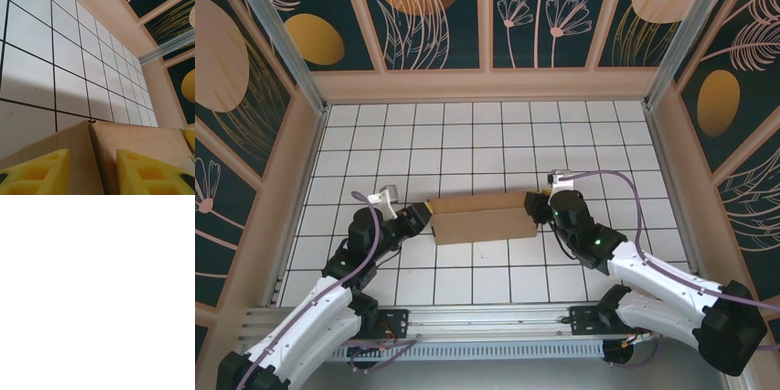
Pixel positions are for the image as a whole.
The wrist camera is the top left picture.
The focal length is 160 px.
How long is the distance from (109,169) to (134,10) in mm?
692

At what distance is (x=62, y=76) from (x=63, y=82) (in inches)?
0.49

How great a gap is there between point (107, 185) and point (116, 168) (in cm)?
1.0

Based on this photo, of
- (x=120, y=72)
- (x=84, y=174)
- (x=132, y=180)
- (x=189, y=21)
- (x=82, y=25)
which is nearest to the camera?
(x=132, y=180)

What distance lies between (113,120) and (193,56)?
617mm

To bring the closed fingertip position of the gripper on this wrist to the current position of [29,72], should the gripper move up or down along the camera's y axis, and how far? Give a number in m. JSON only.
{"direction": "up", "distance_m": 0.079}

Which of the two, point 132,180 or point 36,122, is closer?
point 132,180

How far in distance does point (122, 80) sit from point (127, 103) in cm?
9.7

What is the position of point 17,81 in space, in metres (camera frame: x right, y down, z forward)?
(-0.126, -0.026, 0.246)

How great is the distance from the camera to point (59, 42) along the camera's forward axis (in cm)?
36.9

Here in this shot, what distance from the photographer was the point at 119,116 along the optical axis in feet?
1.58

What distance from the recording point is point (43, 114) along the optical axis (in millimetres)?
265

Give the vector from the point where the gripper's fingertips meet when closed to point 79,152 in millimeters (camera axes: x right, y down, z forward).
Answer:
(-8, 0, 6)

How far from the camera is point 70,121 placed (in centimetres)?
30.9

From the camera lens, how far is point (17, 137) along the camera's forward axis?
21.7cm

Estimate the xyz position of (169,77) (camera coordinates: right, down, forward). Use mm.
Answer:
(374, -102, 845)

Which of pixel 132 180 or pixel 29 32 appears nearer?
pixel 132 180

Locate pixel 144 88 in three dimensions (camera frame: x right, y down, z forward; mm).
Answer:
(223, -44, 785)

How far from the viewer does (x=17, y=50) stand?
266mm

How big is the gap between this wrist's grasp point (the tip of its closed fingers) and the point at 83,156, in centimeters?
0.7

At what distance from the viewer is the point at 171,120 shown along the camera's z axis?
0.79 metres

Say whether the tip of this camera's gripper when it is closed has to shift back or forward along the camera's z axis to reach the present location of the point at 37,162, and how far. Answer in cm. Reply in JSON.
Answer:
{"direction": "back", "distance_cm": 2.2}

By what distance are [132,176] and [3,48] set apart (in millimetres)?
268

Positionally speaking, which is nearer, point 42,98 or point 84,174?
point 84,174

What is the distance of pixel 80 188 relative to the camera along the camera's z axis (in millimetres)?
93

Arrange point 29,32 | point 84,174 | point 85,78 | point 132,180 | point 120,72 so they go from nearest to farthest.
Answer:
point 132,180
point 84,174
point 29,32
point 85,78
point 120,72

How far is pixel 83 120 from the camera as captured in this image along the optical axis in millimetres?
342
